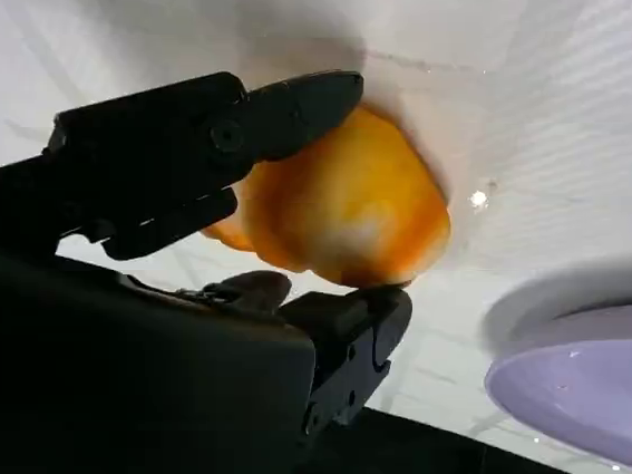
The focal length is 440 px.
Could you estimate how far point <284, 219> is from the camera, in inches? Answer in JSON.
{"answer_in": 5.2}
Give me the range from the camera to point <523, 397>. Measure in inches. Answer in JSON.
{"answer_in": 9.3}
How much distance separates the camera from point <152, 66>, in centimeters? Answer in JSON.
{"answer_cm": 15.9}
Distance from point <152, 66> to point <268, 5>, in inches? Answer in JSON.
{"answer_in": 2.4}
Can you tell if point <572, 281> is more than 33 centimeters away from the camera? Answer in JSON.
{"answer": false}
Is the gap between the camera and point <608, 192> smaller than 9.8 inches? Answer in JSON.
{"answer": true}
